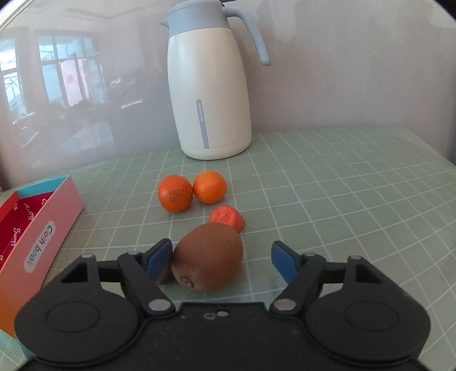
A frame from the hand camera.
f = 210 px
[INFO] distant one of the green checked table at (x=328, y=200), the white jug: the white jug
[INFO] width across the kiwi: 4.7 cm
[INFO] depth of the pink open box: 18.5 cm
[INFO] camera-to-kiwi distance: 13.3 cm
